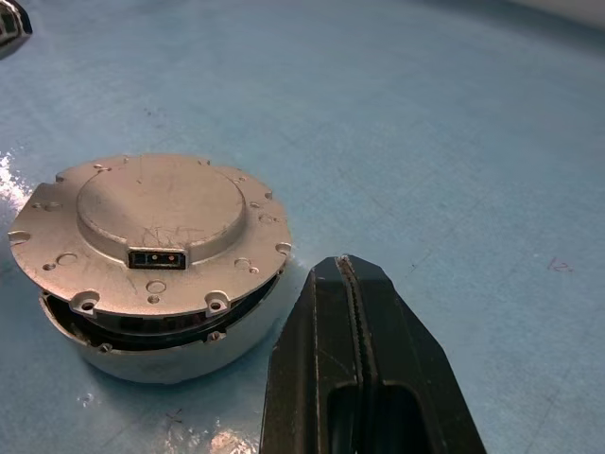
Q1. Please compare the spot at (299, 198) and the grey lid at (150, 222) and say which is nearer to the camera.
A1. the grey lid at (150, 222)

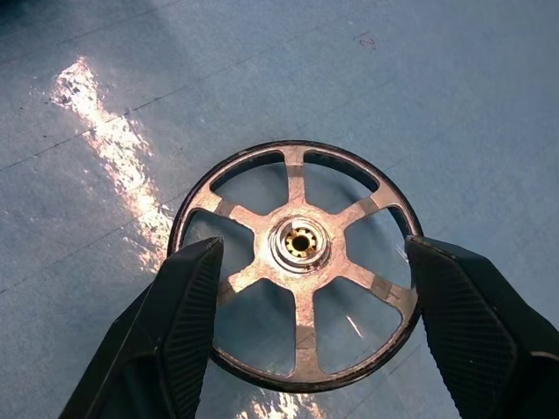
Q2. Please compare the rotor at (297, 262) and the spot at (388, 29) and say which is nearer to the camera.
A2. the rotor at (297, 262)

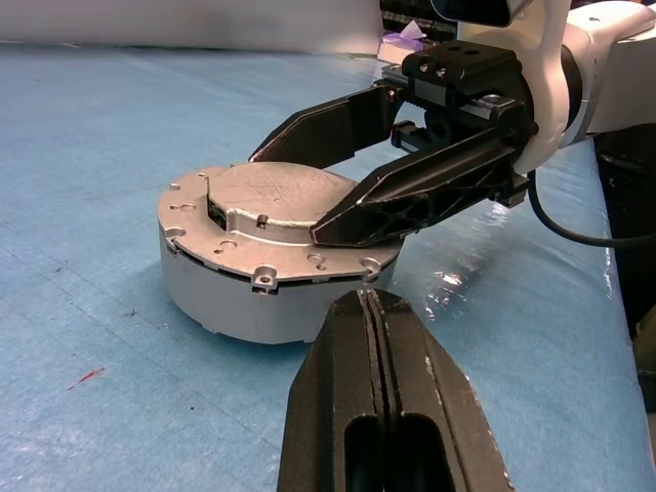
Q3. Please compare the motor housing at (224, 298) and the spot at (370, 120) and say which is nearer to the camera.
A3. the motor housing at (224, 298)

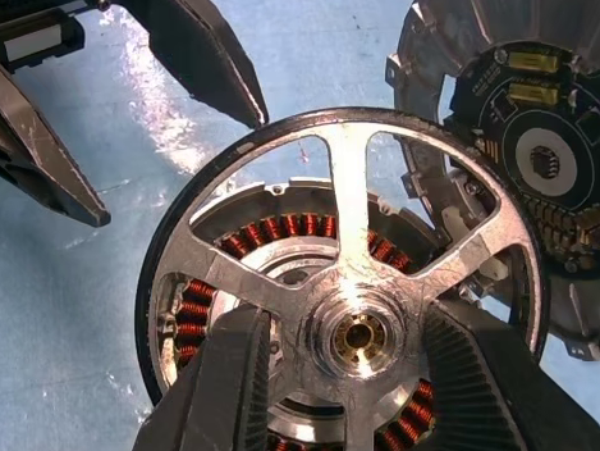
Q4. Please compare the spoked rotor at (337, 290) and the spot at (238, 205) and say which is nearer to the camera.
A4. the spoked rotor at (337, 290)

